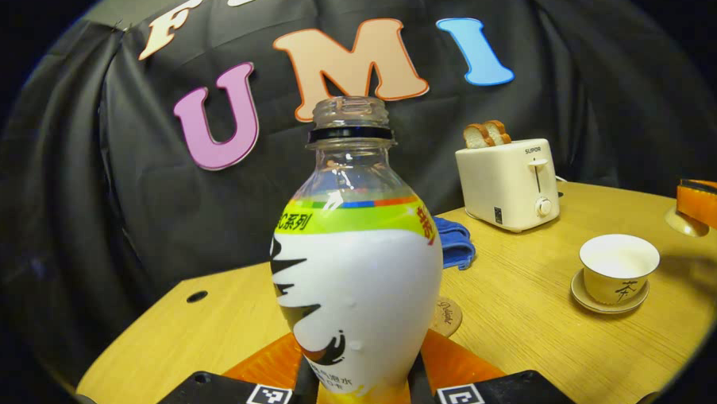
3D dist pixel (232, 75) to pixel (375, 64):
39.8 cm
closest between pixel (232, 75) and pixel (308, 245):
pixel (308, 245)
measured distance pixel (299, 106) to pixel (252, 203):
31.7 cm
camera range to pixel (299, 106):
59.9 cm
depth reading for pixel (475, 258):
33.6 cm
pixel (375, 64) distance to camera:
58.2 cm
